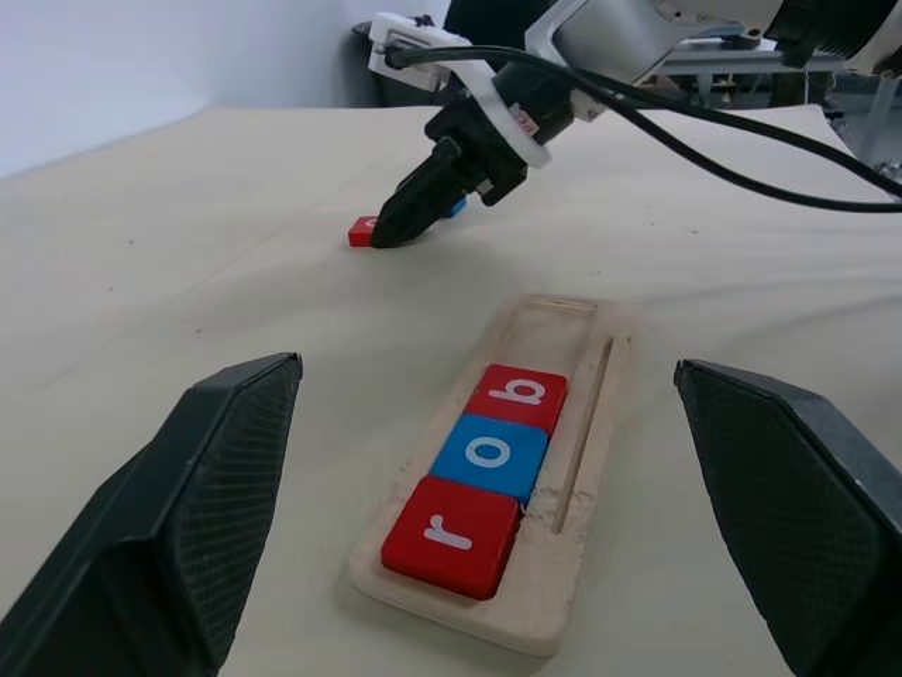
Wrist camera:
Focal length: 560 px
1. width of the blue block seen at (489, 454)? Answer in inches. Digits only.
1.3
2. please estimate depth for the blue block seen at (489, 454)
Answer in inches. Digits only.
7.3
